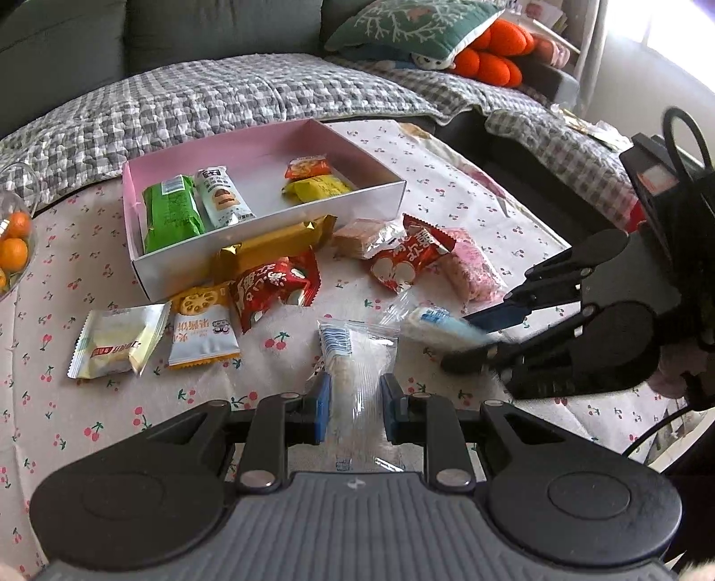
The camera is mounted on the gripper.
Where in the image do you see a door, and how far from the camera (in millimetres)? no door visible
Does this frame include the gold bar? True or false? true
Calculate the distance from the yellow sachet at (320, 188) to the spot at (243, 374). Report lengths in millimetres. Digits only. 193
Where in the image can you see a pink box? (393, 196)
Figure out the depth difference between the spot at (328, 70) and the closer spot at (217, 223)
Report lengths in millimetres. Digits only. 287
